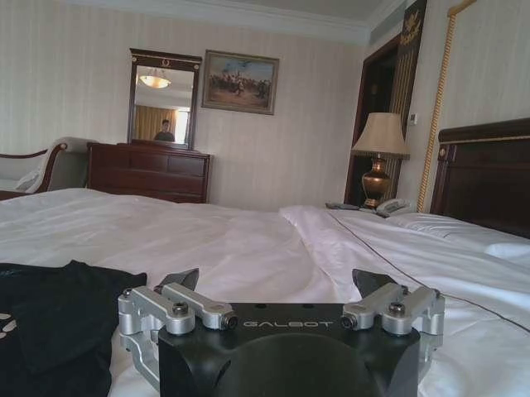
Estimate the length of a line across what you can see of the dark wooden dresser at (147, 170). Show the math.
Actual size ≈ 114.9 cm
Endpoints: (89, 162), (207, 179)
Apparent size = √((207 − 89)² + (179 − 162)²) = 119 px
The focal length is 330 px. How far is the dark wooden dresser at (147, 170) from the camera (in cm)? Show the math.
Depth = focal length × actual size / apparent size = 330 × 114.9 / 119 = 318.6 cm
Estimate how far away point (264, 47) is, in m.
3.548
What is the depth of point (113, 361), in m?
0.408
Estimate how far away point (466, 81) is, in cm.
190.4
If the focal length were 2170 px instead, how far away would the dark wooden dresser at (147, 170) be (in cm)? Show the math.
Depth = focal length × actual size / apparent size = 2170 × 114.9 / 119 = 2095.2 cm
